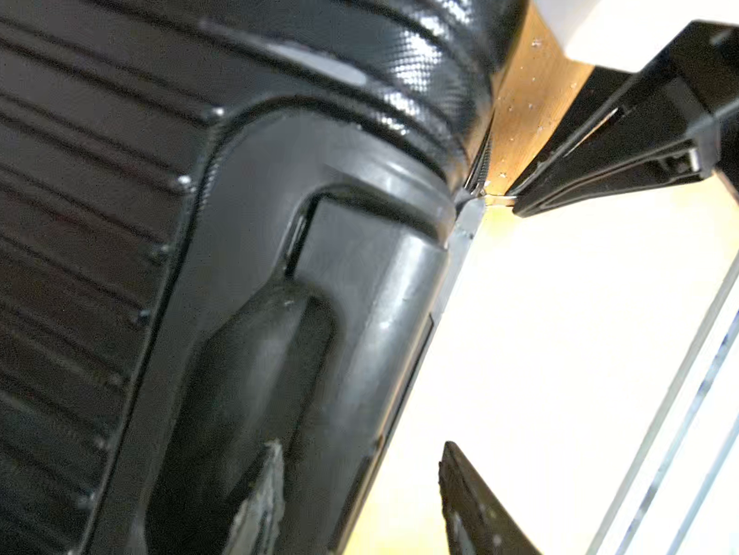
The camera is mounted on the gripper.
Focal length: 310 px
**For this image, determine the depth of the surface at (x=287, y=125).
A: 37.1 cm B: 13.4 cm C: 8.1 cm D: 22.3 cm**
C

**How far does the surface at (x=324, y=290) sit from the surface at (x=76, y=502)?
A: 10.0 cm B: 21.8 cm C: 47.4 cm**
A

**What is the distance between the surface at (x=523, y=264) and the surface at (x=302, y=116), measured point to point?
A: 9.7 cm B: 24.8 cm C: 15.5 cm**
B

